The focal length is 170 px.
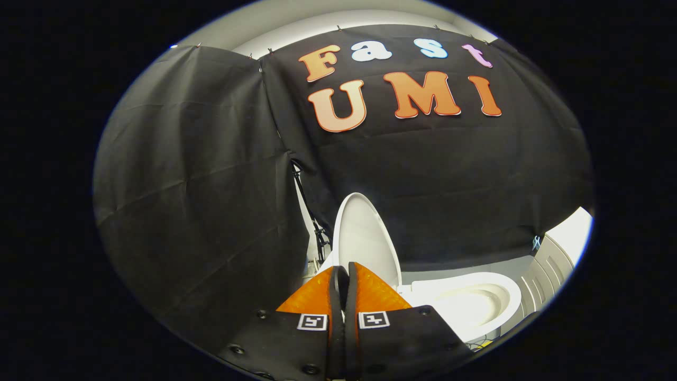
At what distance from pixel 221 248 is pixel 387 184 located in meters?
0.99

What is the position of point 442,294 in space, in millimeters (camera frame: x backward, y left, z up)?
(-435, -344, -385)

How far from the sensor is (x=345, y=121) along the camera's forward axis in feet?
3.08

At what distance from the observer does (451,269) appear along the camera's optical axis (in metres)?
1.14

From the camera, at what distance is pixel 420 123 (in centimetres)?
81.2

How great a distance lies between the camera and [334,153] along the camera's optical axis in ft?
3.47

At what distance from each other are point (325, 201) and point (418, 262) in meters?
0.93

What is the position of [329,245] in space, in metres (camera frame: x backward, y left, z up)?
(-1.439, 0.124, -0.476)

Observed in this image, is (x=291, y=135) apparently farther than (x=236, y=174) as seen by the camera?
Yes

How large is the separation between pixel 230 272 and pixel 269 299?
0.34 meters

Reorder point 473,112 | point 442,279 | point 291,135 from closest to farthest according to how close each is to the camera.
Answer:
point 442,279 → point 473,112 → point 291,135

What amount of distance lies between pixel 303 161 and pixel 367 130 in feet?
1.53

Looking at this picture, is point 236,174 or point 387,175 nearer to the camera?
point 236,174

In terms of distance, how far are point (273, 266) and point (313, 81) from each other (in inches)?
52.65

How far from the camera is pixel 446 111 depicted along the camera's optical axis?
733 mm

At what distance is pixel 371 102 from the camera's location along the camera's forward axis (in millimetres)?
844

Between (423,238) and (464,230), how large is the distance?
31.0 cm

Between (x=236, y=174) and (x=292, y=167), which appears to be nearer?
(x=236, y=174)

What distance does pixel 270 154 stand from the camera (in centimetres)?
93.2

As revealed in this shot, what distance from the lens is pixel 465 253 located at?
3.394ft

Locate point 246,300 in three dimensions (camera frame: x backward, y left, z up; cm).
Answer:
(-63.8, 50.3, -61.1)

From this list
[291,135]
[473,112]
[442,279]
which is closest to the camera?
[442,279]

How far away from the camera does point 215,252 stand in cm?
57.0
